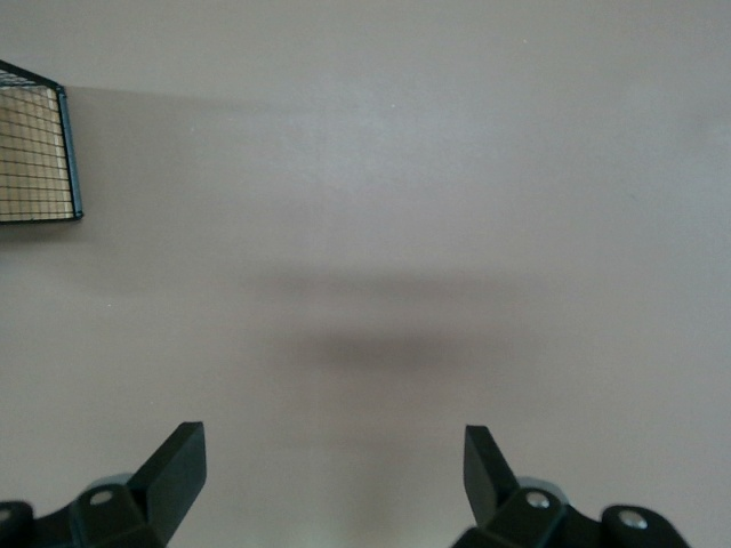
From where this photo was taken, how far away is the surface at (157,411) (mm)? Digits only.

583

what is distance of the surface at (659,46) to the camera
(in mm) Digits only.

493

How far apart, point to point, are the surface at (659,46) and the surface at (351,476) (mm)? Digits only.

645

Pick the farther one: the surface at (708,187) or the surface at (45,505).

surface at (45,505)

how far away is the surface at (568,394) from the camera in this shot
(in mm) Digits only.

570

Give me the depth of the surface at (351,476). (in mm) Digits only.

596

need distance the surface at (157,411) to the surface at (708,187)
(in mm) Digits only.

744

Looking at this photo, what's the depth of the surface at (286,372) (mm)? Digits only.

570

